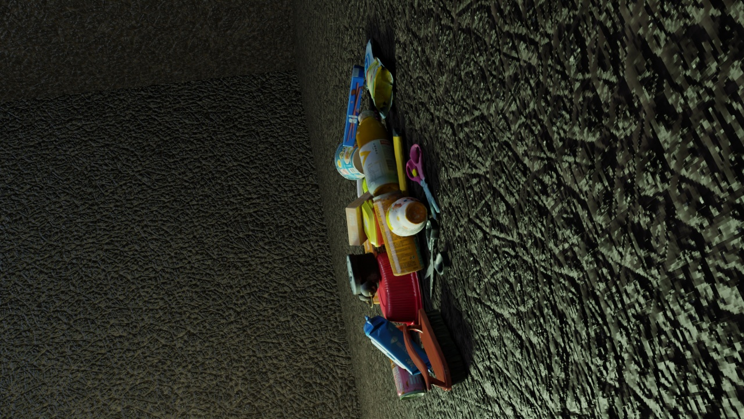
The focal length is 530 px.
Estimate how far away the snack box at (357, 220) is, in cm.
112.4
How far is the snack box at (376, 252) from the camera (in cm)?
118.2
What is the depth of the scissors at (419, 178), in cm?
83.7
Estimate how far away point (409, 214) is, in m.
0.838
